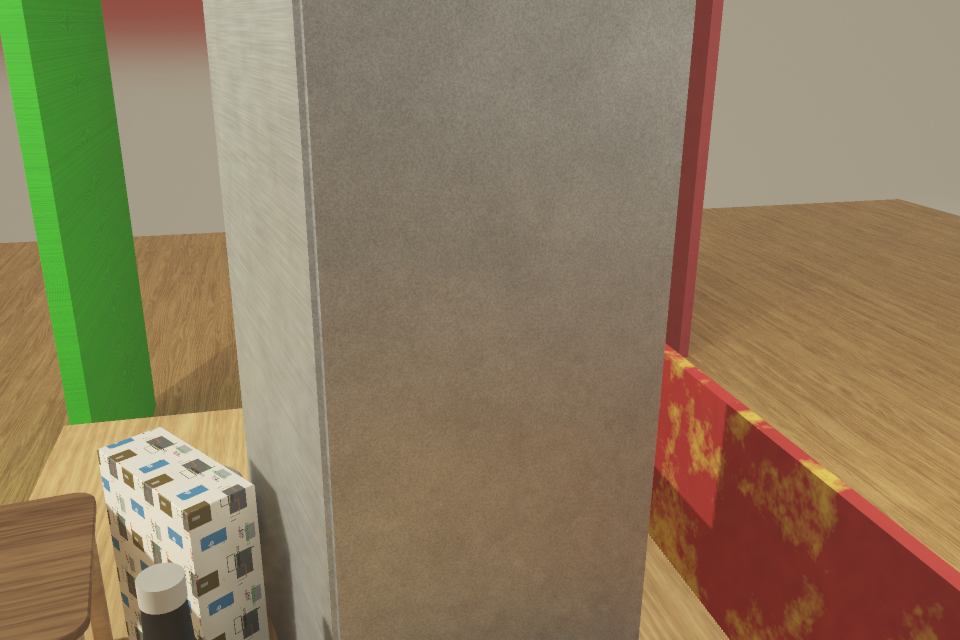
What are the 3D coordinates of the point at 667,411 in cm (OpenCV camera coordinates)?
(27.9, 13.6, 122.8)

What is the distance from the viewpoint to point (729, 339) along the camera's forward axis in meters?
3.36

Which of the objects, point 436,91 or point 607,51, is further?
point 607,51

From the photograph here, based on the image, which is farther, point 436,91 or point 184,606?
point 184,606

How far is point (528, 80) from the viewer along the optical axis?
18.84 inches

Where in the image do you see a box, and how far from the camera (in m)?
(186, 529), 0.644 m

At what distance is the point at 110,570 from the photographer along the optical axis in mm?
902

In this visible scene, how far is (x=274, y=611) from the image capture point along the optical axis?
0.80 meters

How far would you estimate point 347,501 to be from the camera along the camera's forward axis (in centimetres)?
51.4

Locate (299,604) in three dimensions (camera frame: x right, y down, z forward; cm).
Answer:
(-14.3, 22.6, 65.6)

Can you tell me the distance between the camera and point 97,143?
2106mm

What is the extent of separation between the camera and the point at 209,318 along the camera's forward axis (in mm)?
3542

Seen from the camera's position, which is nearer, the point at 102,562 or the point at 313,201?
the point at 313,201

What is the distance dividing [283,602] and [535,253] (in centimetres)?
42.2

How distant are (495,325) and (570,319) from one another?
2.18 inches

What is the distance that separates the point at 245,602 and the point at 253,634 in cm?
3.6

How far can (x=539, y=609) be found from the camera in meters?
0.61

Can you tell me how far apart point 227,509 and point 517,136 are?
38.7cm
